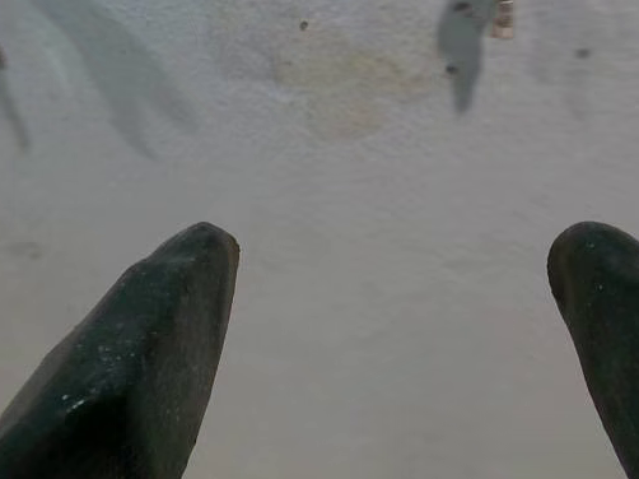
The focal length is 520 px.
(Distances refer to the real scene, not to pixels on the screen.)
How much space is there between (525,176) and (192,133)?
0.166 metres

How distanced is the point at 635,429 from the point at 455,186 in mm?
180

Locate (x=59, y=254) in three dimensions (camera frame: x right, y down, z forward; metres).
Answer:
(-0.177, 0.009, 0.359)

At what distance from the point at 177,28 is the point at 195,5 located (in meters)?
0.015

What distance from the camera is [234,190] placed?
11.12 inches

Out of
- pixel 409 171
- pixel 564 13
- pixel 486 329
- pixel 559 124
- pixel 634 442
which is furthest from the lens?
pixel 486 329

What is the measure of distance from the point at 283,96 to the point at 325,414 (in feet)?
0.821

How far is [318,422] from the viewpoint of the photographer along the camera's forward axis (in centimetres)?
40.1

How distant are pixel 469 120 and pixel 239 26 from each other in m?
0.110

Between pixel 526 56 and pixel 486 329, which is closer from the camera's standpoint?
pixel 526 56

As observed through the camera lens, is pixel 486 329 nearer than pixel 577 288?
No

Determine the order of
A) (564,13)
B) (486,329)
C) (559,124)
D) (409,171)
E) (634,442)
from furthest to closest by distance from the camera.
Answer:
1. (486,329)
2. (409,171)
3. (559,124)
4. (564,13)
5. (634,442)

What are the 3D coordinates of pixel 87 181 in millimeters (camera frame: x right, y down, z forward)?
(-137, -35, 308)

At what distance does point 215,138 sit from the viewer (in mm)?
265

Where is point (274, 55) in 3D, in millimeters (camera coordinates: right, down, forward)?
(-21, -83, 229)

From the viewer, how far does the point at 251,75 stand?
23.8cm

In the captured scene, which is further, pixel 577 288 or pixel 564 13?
pixel 564 13

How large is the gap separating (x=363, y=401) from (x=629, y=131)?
9.78 inches

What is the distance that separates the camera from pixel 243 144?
26.3 centimetres

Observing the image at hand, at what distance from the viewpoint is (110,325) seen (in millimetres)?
68

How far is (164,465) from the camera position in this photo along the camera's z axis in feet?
0.234

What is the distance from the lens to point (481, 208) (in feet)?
0.811

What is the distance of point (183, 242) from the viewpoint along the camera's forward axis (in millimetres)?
91
